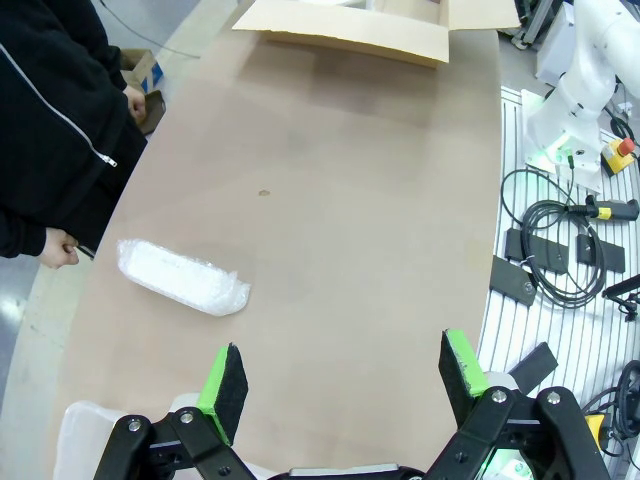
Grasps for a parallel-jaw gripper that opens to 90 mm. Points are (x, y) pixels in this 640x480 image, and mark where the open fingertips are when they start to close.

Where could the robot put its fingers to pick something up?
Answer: [[164, 304], [184, 250]]

